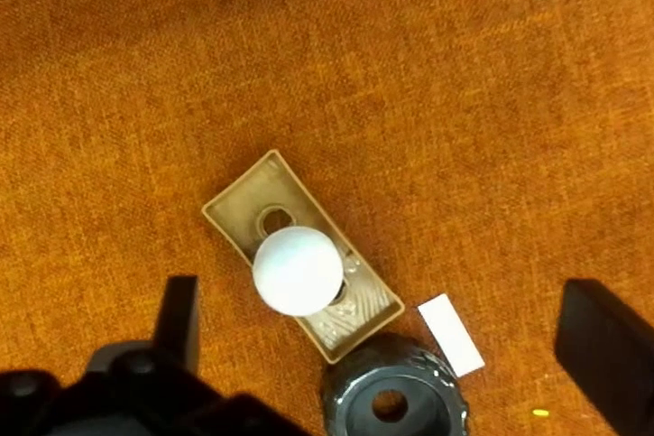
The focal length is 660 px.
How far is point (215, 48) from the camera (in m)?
0.284
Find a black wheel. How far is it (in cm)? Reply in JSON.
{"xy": [418, 417], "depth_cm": 28.9}
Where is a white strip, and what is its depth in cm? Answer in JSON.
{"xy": [452, 335], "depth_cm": 29.8}
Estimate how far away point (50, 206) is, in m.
0.294
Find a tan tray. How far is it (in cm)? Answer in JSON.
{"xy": [253, 195], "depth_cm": 28.9}
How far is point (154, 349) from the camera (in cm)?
12.1
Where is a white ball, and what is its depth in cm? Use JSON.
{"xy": [298, 271], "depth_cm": 26.0}
